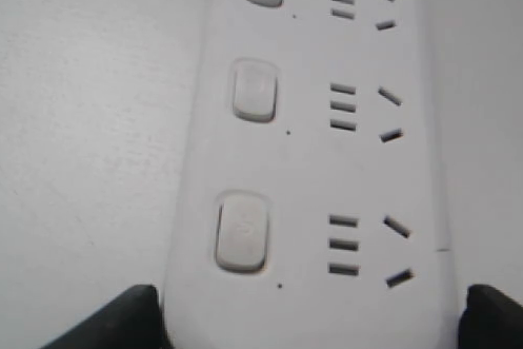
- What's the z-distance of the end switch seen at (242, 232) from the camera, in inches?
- 5 in
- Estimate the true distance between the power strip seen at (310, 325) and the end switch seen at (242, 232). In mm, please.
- 27 mm
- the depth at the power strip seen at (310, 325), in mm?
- 116 mm
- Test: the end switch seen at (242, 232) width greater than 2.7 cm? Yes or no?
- no
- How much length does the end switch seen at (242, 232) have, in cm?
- 2 cm
